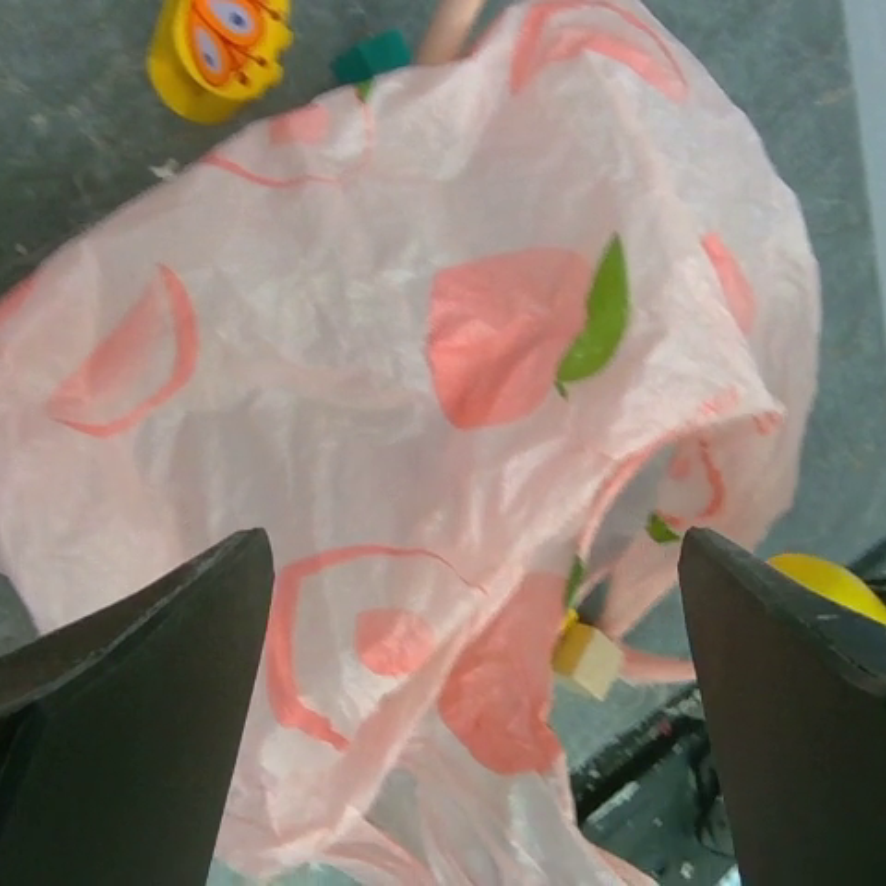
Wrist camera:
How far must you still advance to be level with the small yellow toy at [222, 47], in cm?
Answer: ~22.8cm
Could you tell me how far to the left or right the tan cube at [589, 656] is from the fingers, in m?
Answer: right: 0.058m
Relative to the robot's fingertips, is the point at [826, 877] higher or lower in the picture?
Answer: lower
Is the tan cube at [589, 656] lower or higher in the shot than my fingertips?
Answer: lower
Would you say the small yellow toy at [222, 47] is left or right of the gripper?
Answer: left
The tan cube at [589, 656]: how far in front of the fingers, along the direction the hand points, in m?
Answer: ~0.105m
